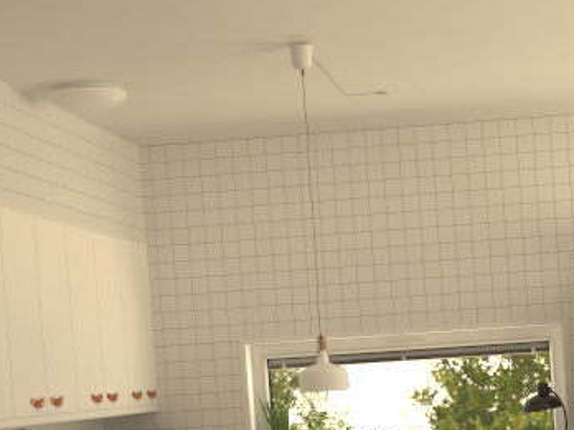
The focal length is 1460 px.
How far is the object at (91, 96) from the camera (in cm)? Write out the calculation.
Edges: (46, 97), (126, 97)
Physical size ≈ 37.1 cm
Size in pixels = 126 − 46 = 80 px
Depth = focal length × physical size ÷ size in pixels = 1460 × 37.1 ÷ 80 = 677.1 cm
